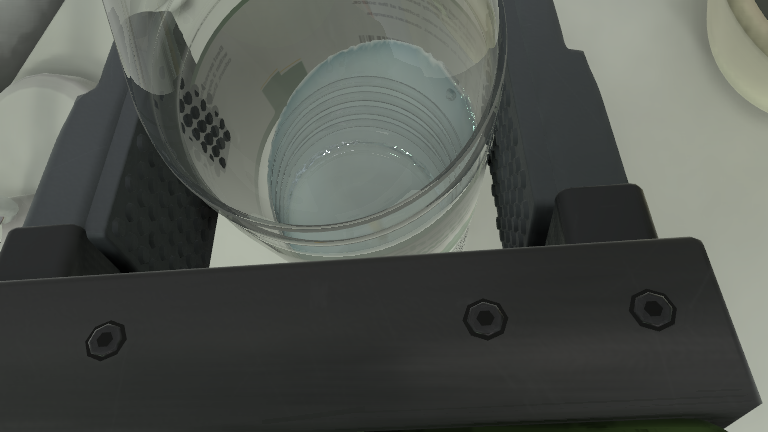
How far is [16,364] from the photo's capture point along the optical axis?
6.7 cm

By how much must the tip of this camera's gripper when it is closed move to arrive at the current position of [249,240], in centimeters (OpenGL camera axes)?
(-5.9, -4.4, -16.9)

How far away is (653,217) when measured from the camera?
8.29 inches

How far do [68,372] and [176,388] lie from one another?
1.3 cm

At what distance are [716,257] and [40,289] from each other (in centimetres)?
20.5

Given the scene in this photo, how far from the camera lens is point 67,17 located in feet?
1.117

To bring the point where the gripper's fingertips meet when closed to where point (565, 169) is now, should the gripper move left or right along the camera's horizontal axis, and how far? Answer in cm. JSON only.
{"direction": "right", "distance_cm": 3.4}

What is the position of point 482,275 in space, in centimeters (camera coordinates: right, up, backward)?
(1.1, -0.7, -6.7)

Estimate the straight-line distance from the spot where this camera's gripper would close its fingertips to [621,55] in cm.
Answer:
12.8

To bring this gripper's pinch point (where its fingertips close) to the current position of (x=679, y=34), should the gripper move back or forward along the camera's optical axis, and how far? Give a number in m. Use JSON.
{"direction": "forward", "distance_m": 0.074}

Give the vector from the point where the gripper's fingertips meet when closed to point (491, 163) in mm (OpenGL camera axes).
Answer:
(32, -21, 2)

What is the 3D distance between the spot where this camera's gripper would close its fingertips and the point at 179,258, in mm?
53

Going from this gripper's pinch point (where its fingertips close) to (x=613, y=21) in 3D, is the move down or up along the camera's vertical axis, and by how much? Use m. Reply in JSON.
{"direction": "up", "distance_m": 0.038}

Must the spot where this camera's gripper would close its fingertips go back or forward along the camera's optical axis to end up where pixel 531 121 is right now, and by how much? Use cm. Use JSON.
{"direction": "back", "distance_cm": 3.9}

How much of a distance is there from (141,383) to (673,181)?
0.638ft

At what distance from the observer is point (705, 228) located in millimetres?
204

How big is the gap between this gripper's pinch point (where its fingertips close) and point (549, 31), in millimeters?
47

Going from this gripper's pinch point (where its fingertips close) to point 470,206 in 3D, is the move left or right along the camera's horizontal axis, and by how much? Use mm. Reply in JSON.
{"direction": "right", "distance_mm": 28}

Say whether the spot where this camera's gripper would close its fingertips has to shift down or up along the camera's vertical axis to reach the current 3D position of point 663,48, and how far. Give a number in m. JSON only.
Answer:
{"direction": "up", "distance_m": 0.026}

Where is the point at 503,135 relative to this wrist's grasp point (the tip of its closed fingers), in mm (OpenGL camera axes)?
(30, -18, 25)
